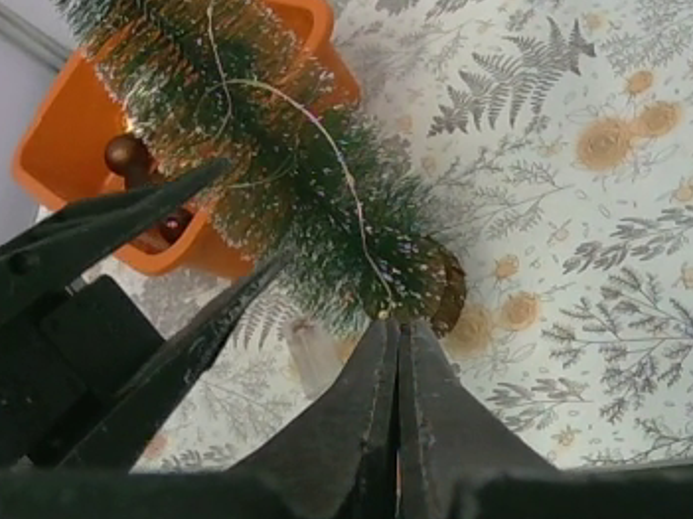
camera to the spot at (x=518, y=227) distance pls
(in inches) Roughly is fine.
23 inches
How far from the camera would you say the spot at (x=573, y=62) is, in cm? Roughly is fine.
61 centimeters
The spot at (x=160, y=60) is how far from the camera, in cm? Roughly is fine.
43 centimeters
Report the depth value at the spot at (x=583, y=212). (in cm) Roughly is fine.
55 centimeters
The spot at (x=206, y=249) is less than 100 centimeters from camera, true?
Yes
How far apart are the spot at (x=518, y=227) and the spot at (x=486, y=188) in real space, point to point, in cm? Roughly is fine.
5 centimeters
